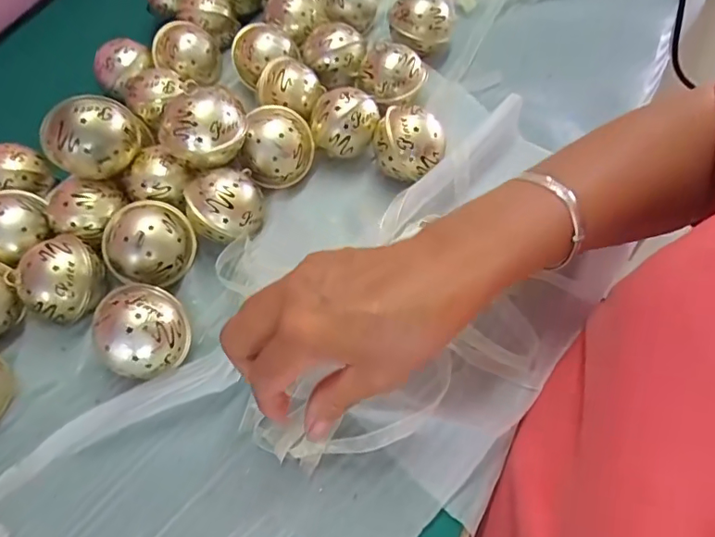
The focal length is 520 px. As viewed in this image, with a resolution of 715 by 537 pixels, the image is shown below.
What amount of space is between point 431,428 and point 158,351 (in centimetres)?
17.1

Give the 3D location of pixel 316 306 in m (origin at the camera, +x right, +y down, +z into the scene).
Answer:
(-0.019, 0.018, 0.238)

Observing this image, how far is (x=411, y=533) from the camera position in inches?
11.19

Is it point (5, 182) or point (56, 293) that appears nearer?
point (56, 293)

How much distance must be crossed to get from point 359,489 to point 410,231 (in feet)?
0.55

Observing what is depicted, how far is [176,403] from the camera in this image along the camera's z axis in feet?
1.06

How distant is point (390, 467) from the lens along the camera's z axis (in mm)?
304

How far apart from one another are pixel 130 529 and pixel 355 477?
132 mm

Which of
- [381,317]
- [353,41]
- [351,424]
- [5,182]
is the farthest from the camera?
[353,41]

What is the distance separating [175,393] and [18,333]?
142mm

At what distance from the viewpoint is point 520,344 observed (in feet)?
1.08

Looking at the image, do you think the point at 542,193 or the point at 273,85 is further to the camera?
the point at 273,85

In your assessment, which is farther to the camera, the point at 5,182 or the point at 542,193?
the point at 5,182

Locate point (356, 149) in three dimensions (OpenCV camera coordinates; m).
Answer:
(-0.001, -0.092, 0.401)

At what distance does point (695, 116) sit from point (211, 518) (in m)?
0.37

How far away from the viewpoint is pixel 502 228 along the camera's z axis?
10.43 inches

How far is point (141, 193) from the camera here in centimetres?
37.5

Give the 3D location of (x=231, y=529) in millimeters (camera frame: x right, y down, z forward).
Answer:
(-71, 146, 290)

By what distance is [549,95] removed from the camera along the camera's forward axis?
0.46 metres

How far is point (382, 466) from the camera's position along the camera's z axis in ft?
1.00

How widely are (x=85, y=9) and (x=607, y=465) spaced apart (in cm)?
74.3

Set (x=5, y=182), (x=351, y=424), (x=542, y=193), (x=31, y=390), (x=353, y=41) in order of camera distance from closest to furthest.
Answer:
(x=542, y=193) → (x=351, y=424) → (x=31, y=390) → (x=5, y=182) → (x=353, y=41)

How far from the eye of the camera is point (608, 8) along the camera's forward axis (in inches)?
19.64
